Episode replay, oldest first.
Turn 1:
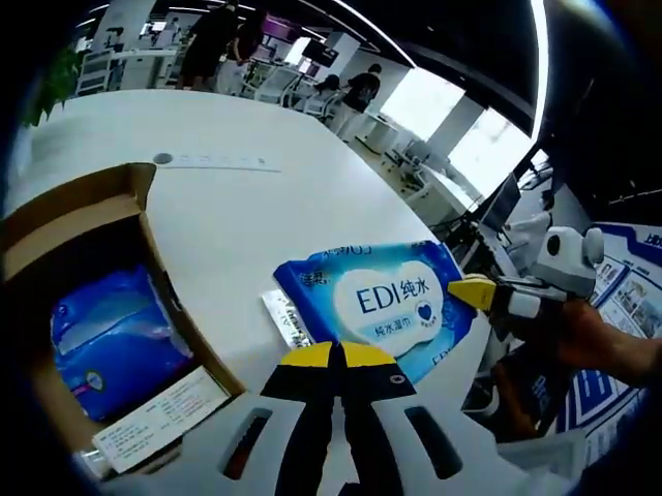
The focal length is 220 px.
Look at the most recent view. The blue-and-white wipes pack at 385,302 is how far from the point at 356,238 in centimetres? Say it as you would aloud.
Twenty-seven centimetres
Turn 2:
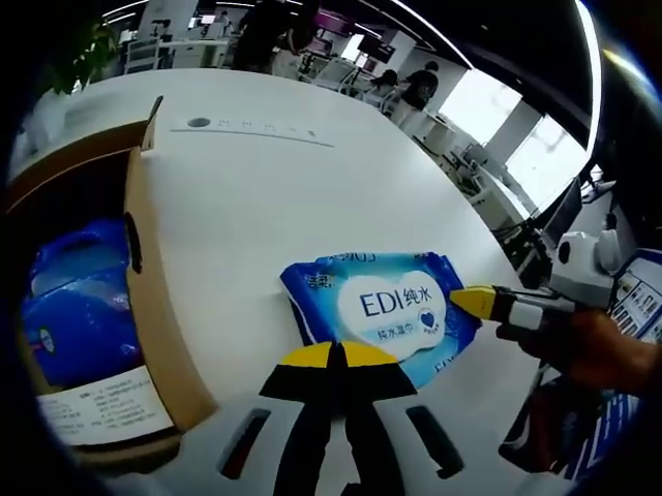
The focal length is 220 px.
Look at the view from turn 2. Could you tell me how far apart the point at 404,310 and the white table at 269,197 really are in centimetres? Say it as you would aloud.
Eighteen centimetres
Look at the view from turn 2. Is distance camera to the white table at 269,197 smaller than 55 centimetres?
Yes
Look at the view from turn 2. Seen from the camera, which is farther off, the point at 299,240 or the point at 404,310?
The point at 299,240
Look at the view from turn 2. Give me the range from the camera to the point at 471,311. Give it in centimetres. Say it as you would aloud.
Eighteen centimetres
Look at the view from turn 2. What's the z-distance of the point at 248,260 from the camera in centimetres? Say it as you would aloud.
Eighteen centimetres
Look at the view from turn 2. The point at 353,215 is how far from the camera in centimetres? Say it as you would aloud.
Twenty-seven centimetres
